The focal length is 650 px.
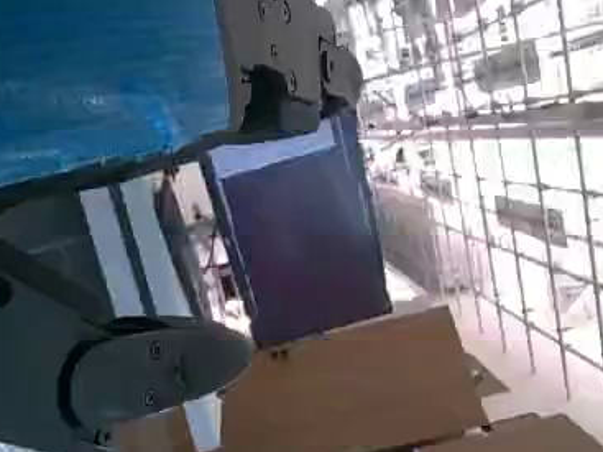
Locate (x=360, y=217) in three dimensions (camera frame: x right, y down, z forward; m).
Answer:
(0.145, -0.018, 1.640)

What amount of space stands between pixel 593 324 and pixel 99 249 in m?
3.33

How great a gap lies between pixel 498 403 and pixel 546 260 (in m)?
0.97

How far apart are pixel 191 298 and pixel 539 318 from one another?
3.44 m

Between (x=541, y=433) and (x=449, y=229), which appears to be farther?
(x=449, y=229)

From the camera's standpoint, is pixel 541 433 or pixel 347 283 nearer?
pixel 347 283

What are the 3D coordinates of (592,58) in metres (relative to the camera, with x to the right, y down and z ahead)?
(1.510, -0.865, 3.582)

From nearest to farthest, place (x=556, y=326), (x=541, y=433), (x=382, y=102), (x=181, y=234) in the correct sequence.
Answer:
(x=181, y=234)
(x=541, y=433)
(x=556, y=326)
(x=382, y=102)

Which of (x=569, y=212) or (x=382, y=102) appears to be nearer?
(x=569, y=212)

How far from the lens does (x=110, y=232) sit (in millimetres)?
1410

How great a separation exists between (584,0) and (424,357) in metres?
2.28

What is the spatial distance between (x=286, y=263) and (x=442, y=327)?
3062 millimetres

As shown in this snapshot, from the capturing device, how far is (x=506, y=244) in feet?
15.51

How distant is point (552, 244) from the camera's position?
4213 mm

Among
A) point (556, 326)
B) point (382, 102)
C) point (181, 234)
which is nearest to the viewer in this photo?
point (181, 234)

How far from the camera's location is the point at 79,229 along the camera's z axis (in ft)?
5.41

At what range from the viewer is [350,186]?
1618 millimetres

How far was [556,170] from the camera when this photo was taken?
410.7cm

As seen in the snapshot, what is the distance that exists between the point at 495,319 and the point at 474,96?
1.63 metres

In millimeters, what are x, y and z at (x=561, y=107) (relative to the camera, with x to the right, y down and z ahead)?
(1478, -667, 3893)

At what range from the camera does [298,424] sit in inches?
167.75

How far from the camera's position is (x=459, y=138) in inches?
201.07

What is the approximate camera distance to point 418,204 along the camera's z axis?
542.6 cm
